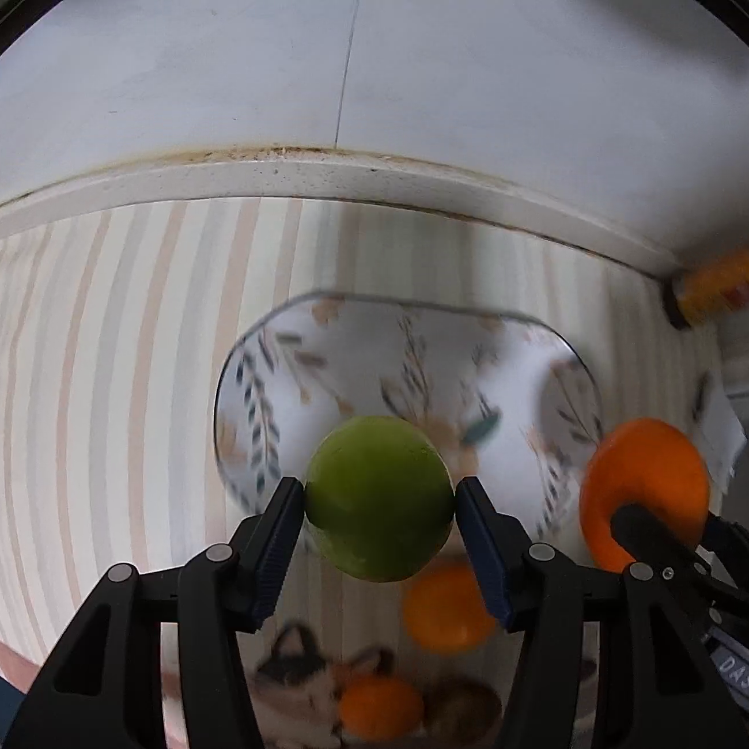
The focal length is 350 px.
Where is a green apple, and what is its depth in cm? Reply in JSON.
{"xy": [378, 497], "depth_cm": 10.2}
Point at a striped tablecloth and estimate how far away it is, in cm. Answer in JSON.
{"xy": [87, 374], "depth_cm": 20.2}
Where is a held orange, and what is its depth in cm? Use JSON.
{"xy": [645, 478], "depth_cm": 12.1}
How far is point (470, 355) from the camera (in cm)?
24.3
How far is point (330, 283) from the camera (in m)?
0.242
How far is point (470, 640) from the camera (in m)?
0.176
